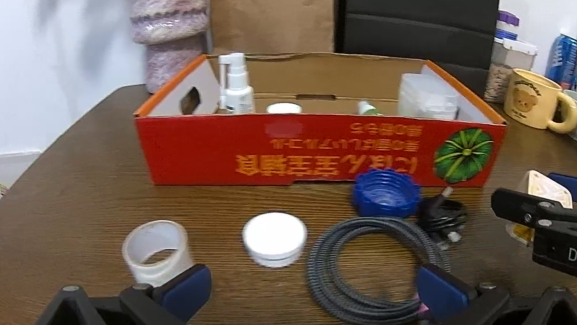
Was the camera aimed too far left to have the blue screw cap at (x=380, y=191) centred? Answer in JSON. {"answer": "yes"}
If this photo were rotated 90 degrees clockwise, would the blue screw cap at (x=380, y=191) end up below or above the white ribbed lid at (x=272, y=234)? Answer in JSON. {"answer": "below"}
